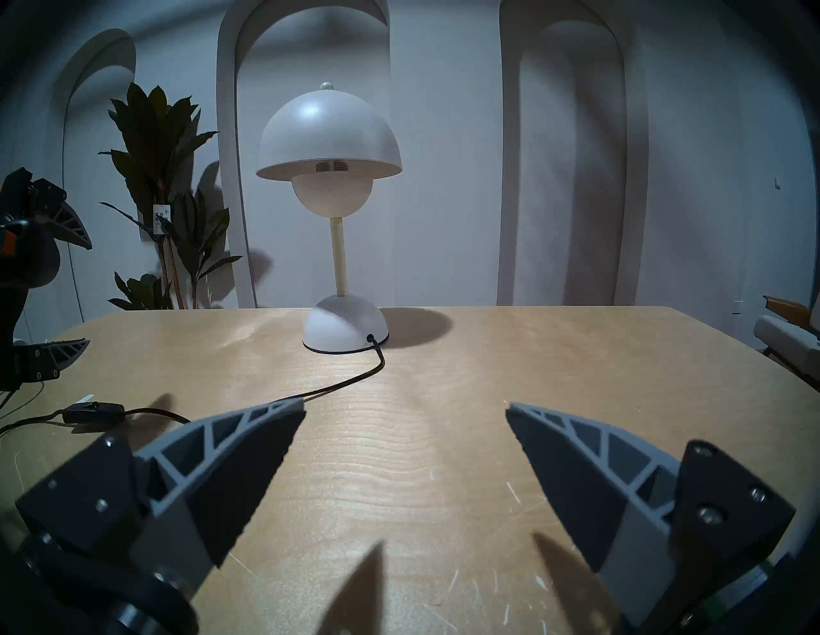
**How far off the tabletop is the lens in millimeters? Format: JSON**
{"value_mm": 161}

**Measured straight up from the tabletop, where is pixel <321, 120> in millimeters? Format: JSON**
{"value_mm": 260}

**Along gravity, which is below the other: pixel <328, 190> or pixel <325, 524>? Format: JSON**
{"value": "pixel <325, 524>"}

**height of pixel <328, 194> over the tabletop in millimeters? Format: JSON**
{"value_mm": 189}

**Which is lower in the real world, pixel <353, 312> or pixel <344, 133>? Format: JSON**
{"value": "pixel <353, 312>"}

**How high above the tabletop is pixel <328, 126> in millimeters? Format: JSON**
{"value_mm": 252}

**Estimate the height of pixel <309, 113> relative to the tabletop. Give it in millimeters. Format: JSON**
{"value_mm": 269}

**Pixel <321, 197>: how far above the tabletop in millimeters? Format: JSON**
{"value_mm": 186}

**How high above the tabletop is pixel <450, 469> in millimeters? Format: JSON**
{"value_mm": 0}

